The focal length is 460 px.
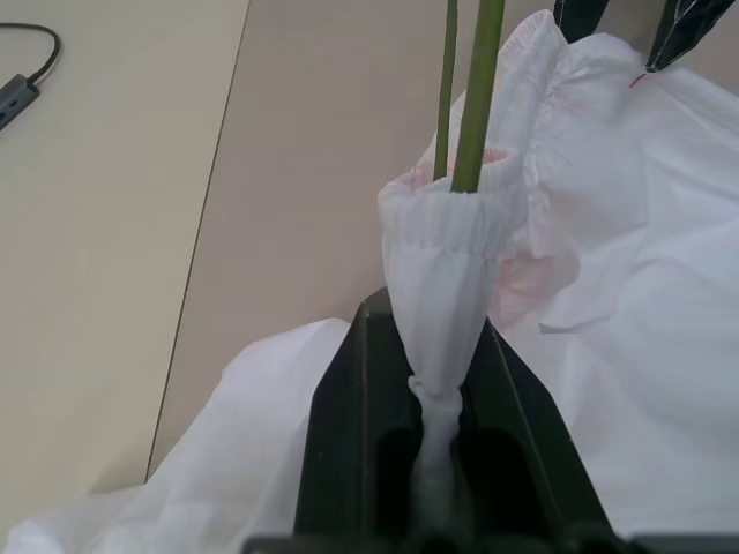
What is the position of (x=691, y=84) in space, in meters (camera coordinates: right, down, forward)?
(0.168, -0.101, 0.231)

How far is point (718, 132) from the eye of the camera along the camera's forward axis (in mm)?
220

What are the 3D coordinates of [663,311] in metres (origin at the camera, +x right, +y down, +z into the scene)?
(0.132, 0.015, 0.200)

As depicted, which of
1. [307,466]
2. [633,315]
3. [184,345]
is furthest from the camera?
[184,345]

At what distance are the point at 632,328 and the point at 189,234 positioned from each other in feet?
0.874

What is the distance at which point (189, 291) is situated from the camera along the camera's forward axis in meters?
0.287

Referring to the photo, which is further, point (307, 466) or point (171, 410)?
point (171, 410)

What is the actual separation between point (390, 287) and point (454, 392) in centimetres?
1.7

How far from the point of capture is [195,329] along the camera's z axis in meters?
0.274

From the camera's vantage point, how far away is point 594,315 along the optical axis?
7.99 inches

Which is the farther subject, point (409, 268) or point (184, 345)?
point (184, 345)

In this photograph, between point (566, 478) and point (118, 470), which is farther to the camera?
point (118, 470)

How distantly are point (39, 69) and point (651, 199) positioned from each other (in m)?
0.526

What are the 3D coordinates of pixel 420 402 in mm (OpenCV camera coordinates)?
(7, 17, 60)

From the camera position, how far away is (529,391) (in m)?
0.061

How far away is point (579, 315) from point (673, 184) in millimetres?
83

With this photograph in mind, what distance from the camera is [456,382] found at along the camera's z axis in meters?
0.061

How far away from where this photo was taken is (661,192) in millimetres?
216

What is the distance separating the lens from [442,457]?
0.200ft

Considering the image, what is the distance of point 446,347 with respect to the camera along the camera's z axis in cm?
6.0

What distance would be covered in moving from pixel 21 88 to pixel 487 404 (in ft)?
1.678

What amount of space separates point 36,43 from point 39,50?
13 millimetres

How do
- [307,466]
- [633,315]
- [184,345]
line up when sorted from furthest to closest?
1. [184,345]
2. [633,315]
3. [307,466]
